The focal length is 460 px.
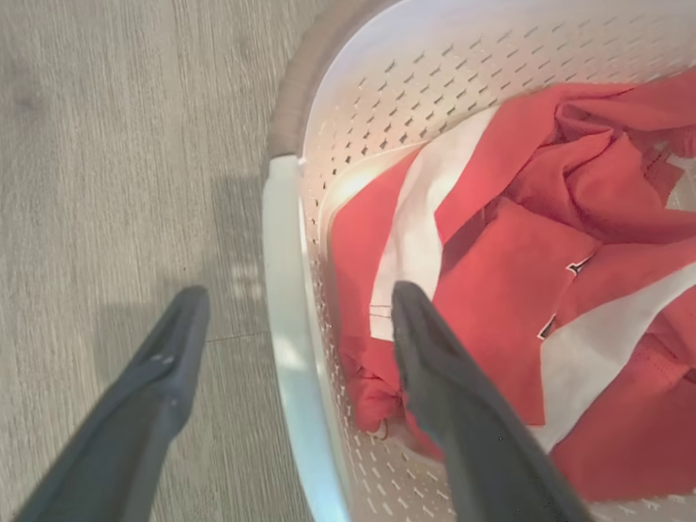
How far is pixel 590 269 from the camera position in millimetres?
211

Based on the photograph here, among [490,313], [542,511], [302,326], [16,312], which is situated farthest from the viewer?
[16,312]

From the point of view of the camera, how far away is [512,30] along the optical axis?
18.1cm

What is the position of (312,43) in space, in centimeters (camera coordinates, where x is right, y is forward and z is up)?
(-1.1, 13.8, 6.7)

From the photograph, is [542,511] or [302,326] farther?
[302,326]

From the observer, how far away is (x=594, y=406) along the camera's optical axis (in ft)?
0.76

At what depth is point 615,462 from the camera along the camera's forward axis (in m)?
0.23

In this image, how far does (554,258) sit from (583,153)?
0.06m

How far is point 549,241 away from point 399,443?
12.7 centimetres

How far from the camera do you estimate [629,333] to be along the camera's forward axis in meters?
0.21

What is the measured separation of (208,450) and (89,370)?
84mm

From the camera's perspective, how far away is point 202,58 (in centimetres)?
27.5

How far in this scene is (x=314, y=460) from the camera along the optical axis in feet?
0.38

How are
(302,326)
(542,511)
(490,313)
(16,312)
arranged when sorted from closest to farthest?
(542,511) → (302,326) → (490,313) → (16,312)

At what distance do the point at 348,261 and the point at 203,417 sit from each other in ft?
0.42

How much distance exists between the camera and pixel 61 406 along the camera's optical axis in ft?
0.86

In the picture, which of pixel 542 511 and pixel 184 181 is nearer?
pixel 542 511

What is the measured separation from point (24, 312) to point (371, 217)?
21.1cm

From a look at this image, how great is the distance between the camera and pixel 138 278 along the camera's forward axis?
268 millimetres

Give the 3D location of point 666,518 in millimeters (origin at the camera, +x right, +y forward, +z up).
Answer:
(132, 199, -107)

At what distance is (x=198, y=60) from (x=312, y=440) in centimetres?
24.8

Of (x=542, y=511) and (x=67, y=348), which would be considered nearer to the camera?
(x=542, y=511)

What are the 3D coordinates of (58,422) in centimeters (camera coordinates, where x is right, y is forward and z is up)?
(-17.0, 26.0, -9.5)
